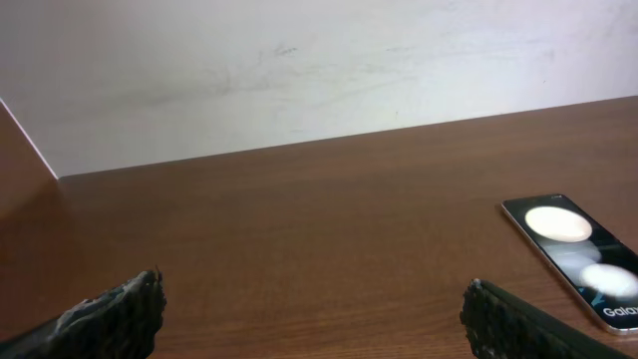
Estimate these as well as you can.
Query: hmm, the phone @ <594, 262>... left of my hand or right?
Result: right
Query: How far is it, along the gripper's heading, from the fingertips to the phone @ <594, 262>? (in m)
Result: 0.153
